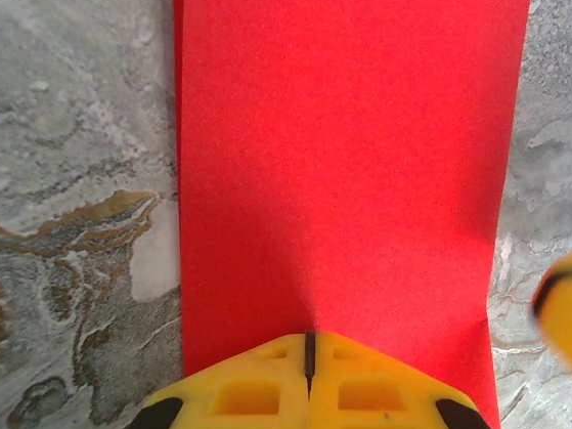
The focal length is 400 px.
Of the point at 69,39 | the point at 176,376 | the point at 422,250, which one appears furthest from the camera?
the point at 422,250

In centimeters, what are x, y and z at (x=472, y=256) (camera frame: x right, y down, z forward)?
(5.5, 1.2, 11.7)

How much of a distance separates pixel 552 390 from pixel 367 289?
0.134 meters

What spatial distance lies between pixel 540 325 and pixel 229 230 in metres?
0.072

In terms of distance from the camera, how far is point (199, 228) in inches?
2.93

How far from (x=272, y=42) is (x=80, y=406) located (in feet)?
0.240

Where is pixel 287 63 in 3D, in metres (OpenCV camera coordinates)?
(0.000, -0.028, 0.075)

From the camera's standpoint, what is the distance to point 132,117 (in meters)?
0.065

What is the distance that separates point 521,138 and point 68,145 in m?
0.120

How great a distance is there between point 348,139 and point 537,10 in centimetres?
7.6

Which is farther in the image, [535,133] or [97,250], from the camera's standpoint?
[535,133]

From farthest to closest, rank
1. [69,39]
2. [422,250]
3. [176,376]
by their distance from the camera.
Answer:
[422,250], [176,376], [69,39]

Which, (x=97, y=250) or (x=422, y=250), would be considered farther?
(x=422, y=250)

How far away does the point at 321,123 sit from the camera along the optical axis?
0.267 ft

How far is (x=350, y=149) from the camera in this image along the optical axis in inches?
3.41

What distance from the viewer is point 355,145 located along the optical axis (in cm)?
8.7

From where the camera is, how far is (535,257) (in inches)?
5.46

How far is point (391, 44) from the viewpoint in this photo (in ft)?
0.280

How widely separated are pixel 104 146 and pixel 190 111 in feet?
0.049

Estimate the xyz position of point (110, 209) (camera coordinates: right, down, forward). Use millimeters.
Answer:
(-29, -1, 67)

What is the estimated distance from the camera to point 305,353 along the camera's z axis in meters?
0.079

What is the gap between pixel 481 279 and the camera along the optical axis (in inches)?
4.79
